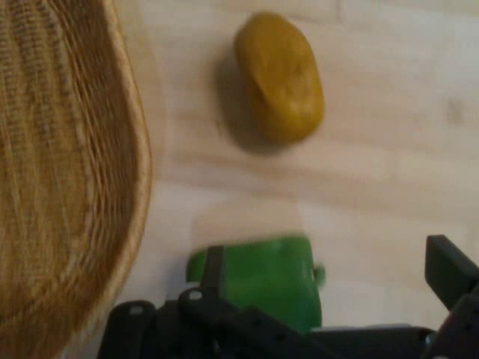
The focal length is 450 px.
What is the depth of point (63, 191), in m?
0.312
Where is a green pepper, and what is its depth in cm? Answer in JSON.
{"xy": [262, 280], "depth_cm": 26.8}
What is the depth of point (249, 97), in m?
0.305
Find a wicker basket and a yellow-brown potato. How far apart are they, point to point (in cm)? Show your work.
Wicker basket: pixel (60, 188), depth ≈ 31.3 cm
Yellow-brown potato: pixel (280, 75), depth ≈ 29.5 cm
Offset across the image ≈ 16.7 cm
Depth offset = 31.3 − 29.5 = 1.8 cm
Distance = √(offset across the image² + depth offset²) = √(16.7² + 1.8²) = 16.8 cm
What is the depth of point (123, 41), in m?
0.268
